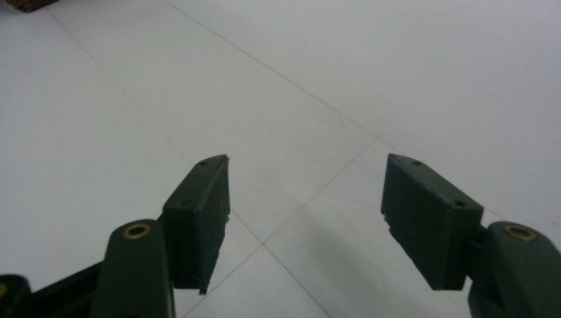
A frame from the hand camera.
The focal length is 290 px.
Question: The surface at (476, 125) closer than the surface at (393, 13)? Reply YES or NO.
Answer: YES.

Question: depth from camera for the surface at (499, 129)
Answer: The distance between the lens and the surface at (499, 129) is 0.168 meters.

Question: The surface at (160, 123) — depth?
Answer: From the lens, the surface at (160, 123) is about 0.196 meters away.

